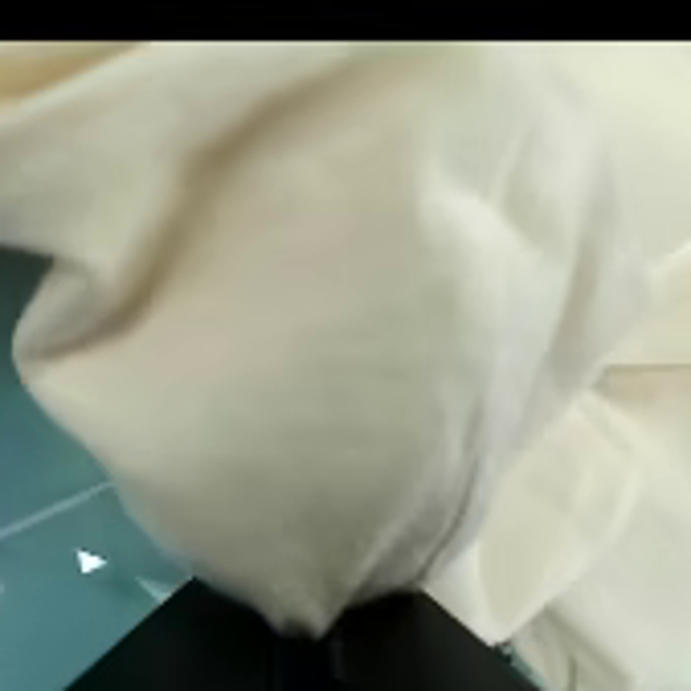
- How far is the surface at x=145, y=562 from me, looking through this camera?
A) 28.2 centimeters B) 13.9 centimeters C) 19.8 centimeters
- C
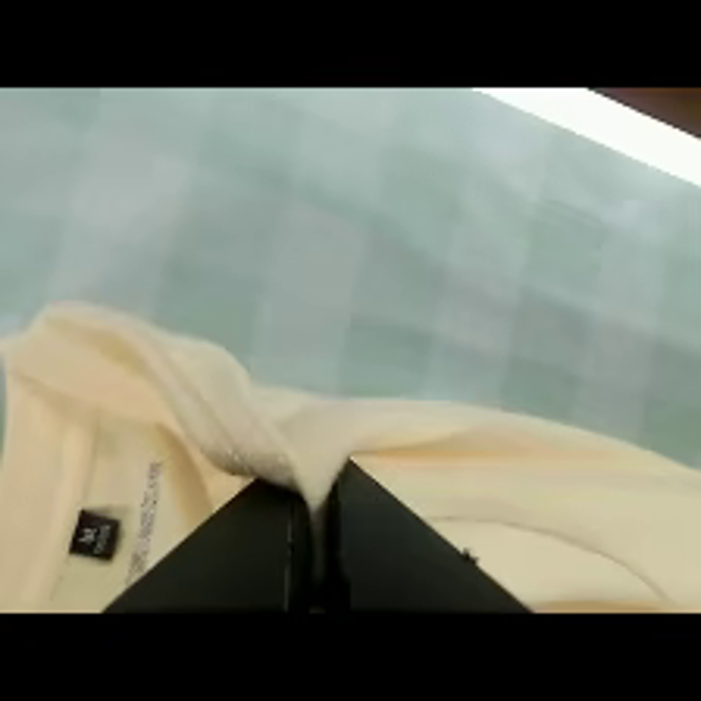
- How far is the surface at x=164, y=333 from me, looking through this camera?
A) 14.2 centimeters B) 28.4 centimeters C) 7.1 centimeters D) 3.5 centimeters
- B
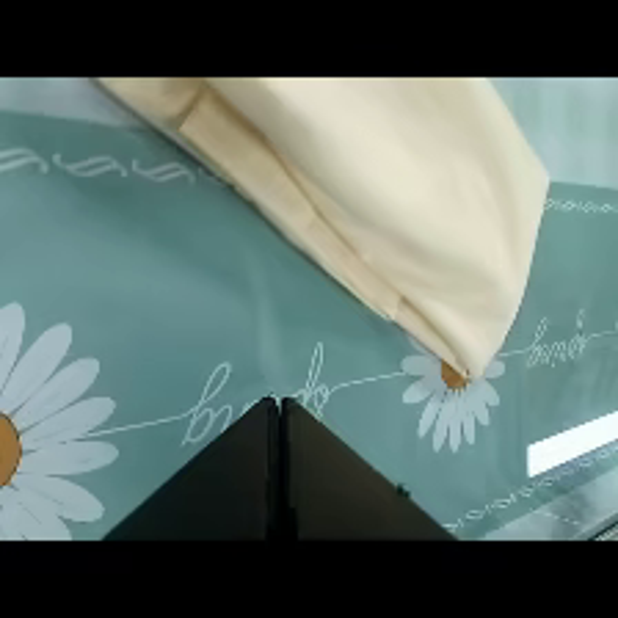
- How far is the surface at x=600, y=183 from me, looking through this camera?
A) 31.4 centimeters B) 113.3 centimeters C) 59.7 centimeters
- C
